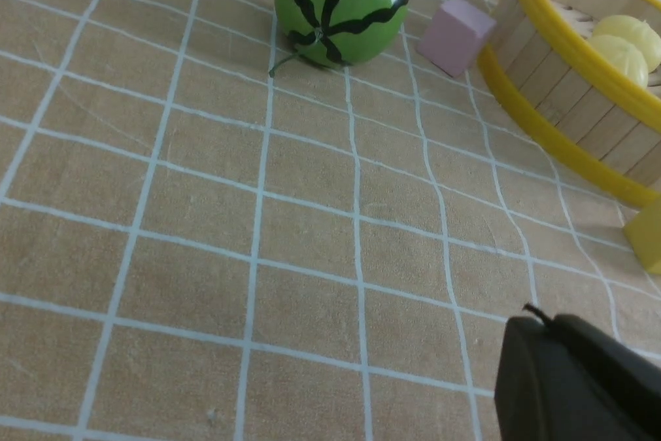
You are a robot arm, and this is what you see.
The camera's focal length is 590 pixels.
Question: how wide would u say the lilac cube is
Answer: 3.9 centimetres

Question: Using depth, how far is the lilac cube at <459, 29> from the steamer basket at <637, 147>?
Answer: 13.6 centimetres

